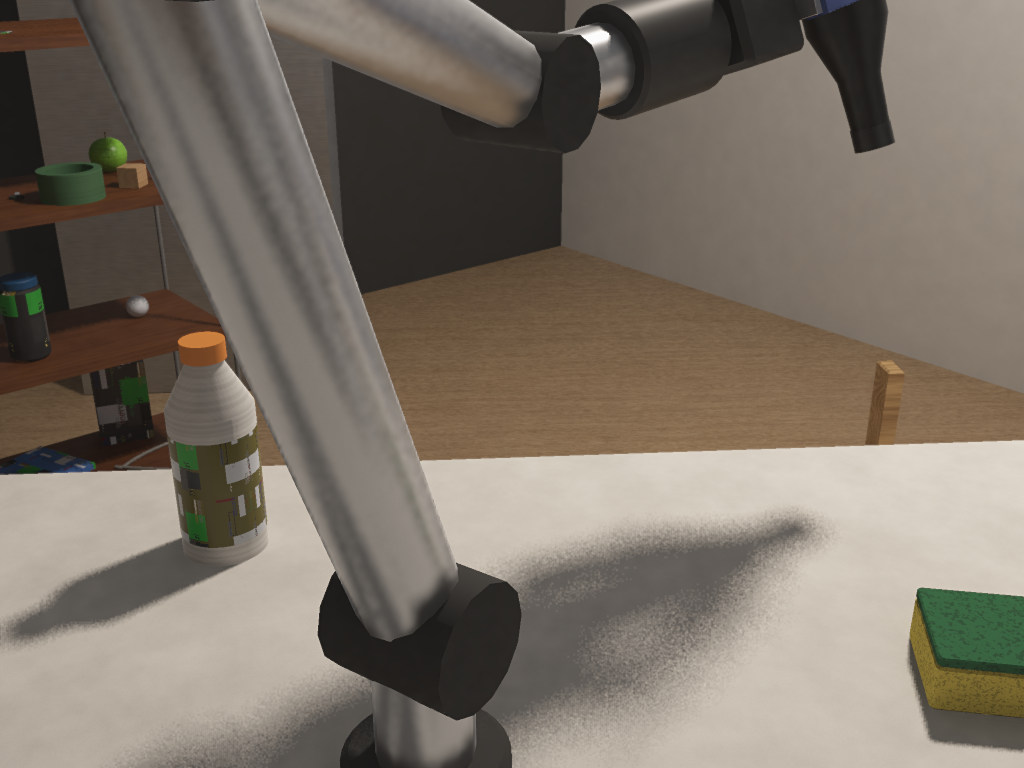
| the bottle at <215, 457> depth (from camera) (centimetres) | 71.9 |
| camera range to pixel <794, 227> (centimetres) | 343.5 |
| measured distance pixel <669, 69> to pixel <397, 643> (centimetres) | 38.2 |
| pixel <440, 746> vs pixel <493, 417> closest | pixel <440, 746> |
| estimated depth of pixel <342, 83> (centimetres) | 347.4 |
